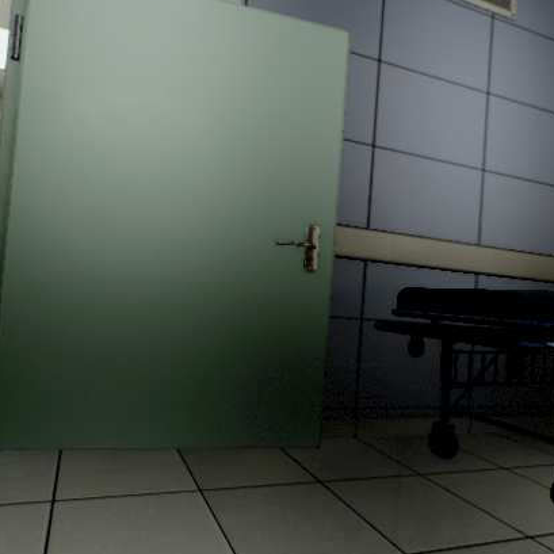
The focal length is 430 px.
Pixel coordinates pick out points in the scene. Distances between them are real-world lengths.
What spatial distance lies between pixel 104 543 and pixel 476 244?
2486 millimetres

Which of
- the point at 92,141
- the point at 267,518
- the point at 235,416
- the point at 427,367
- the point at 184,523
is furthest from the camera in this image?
the point at 427,367

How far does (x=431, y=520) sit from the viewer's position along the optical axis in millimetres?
1551

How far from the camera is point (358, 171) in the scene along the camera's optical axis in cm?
247

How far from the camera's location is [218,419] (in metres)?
1.92

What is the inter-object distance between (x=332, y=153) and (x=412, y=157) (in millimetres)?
718

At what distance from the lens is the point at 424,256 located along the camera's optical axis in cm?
259

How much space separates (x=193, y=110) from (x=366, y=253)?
1.17 m

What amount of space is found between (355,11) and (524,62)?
1.29 metres

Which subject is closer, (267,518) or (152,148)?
(267,518)

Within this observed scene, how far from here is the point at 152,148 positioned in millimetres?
1849

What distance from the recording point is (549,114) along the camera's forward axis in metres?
3.10

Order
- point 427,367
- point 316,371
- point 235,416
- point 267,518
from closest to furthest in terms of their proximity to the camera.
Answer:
1. point 267,518
2. point 235,416
3. point 316,371
4. point 427,367

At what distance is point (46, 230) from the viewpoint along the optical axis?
5.57 ft

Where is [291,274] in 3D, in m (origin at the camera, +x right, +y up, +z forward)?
(0.06, 0.01, 2.05)

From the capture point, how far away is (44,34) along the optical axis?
67.3 inches

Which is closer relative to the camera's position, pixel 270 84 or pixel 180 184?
pixel 180 184

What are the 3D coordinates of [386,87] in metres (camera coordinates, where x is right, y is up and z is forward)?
(0.61, 1.08, 2.55)

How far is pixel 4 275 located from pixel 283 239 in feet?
3.94

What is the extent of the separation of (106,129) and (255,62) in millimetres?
754

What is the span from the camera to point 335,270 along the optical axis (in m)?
2.40

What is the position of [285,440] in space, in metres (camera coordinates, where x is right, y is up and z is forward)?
(0.03, -0.76, 2.03)

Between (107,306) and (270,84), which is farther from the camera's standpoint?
(270,84)
